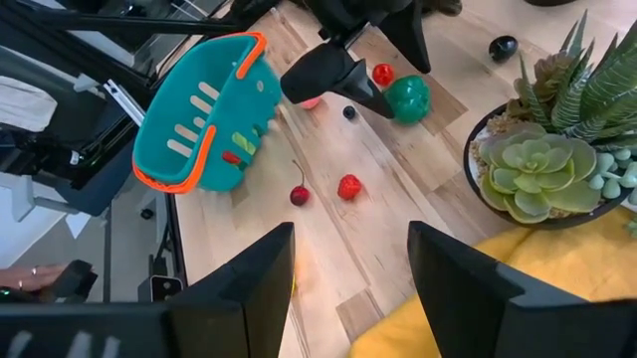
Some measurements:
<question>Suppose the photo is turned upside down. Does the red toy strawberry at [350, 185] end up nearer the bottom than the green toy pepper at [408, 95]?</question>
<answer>no</answer>
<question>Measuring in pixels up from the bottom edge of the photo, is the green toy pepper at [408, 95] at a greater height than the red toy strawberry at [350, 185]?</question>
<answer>yes</answer>
